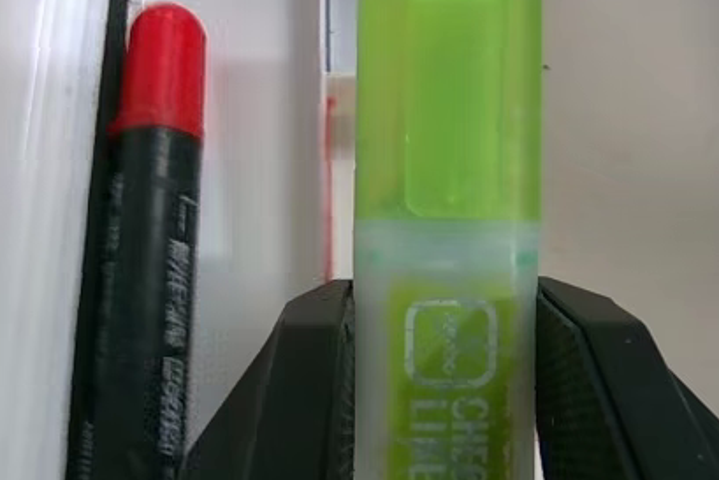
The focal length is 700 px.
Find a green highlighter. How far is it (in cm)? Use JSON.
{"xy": [449, 264], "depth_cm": 8.4}
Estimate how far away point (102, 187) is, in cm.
13.3
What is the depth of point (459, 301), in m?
0.084
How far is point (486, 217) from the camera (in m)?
0.085
